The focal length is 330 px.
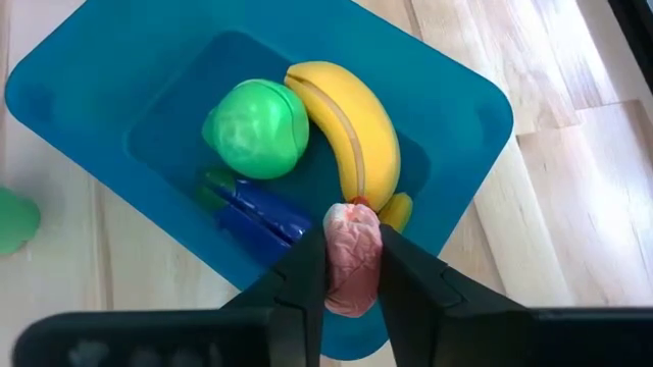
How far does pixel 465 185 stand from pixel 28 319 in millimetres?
238

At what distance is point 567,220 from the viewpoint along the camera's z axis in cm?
19.3

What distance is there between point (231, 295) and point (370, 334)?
3.67 inches

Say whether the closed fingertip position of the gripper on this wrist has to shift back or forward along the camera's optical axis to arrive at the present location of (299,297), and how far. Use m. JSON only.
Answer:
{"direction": "back", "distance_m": 0.046}

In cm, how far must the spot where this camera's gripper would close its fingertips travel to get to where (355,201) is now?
5.5

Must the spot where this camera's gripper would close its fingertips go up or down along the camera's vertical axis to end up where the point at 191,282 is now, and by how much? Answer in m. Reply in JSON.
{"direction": "down", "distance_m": 0.037}

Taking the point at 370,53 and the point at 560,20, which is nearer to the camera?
the point at 370,53

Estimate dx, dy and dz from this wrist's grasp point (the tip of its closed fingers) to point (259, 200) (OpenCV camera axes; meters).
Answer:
(-0.043, -0.010, 0.054)

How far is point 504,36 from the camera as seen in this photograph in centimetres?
22.2

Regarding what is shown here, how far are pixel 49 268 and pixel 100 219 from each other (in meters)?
0.04

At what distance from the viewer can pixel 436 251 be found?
5.30 inches

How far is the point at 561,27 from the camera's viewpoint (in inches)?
8.80

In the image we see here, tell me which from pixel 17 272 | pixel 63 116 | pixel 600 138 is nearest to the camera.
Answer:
pixel 63 116

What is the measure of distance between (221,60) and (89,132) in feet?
0.29

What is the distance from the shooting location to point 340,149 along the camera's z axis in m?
0.17

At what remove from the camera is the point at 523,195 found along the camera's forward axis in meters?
0.20

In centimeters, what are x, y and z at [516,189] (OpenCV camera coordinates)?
(11.5, 0.4, 19.7)

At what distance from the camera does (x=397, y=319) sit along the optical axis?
8.7cm

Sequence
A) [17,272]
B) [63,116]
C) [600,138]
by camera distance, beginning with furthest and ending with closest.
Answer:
[600,138], [17,272], [63,116]

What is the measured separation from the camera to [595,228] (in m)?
0.19

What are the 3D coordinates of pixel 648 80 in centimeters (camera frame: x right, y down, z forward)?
(21.0, -6.7, 21.4)

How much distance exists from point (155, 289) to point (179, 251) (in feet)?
0.08

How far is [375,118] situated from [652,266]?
0.592 feet

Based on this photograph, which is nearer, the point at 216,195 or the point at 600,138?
the point at 216,195

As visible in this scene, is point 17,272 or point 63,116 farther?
point 17,272

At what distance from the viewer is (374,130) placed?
6.62 inches

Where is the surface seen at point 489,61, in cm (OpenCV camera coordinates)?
(10.8, -8.0, 21.7)
